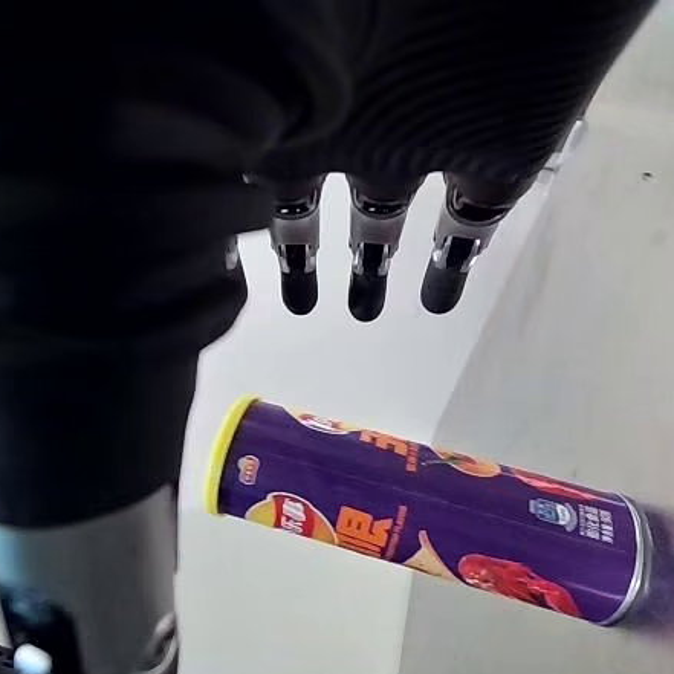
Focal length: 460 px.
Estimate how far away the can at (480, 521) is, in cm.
19.1
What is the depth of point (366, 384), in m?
0.719
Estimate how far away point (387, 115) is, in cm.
7.3
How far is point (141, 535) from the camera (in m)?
0.066
